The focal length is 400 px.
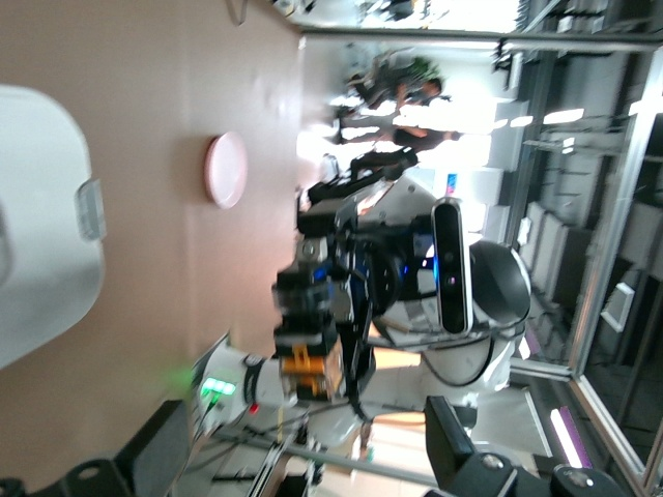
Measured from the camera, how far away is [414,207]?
360mm

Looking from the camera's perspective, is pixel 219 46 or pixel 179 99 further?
pixel 219 46

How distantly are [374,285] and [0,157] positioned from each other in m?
0.339

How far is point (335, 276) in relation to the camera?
0.922 ft

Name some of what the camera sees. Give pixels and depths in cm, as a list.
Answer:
- box [41,260]: 39.5 cm
- held switch [309,364]: 25.0 cm

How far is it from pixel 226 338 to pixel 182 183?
1.732 ft

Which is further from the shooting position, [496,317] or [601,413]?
[601,413]

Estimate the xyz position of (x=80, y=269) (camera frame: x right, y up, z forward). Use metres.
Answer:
(-0.285, -0.019, 0.446)

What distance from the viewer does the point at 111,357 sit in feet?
2.380

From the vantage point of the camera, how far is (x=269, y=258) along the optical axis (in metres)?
1.501

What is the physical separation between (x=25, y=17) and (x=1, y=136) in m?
0.267

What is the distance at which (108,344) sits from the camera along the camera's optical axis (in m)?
0.712

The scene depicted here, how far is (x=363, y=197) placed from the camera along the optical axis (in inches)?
13.27

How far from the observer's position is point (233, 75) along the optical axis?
104.0cm

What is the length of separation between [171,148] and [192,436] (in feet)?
2.793

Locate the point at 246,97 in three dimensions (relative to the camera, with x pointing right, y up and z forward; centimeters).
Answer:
(-25.1, 44.0, 113.3)

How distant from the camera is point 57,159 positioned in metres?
0.399

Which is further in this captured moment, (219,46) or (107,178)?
(219,46)
